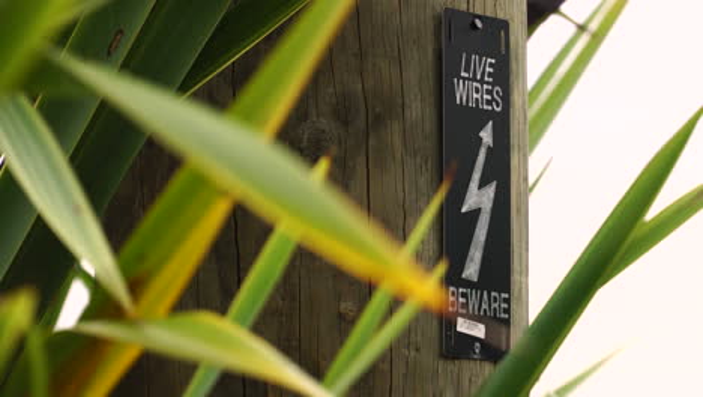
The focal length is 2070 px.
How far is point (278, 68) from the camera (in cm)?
113.2
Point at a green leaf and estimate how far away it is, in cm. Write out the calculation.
Position in the image: (263, 179)
Opposite edges: (65, 56), (443, 300)
Size in pixels = sqrt((443 - 65)**2 + (300 - 56)**2) = 450 px
Real size ~ 22.3 cm
Distance = focal length * real size / size in pixels = 2070 * 22.3 / 450 = 102.6 cm
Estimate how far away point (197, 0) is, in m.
1.714
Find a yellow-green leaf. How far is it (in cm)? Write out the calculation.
Position in the image: (383, 293)
Opposite edges: (329, 384), (452, 175)
Size in pixels = sqrt((452 - 329)**2 + (384 - 175)**2) = 243 px
Real size ~ 16.2 cm
Distance = focal length * real size / size in pixels = 2070 * 16.2 / 243 = 138.0 cm
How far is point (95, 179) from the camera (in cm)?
172.0
